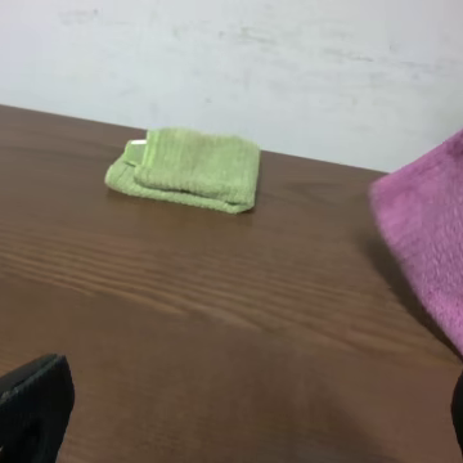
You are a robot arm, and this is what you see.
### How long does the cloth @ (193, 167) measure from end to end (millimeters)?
160

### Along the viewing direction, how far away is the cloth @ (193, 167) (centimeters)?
48.2

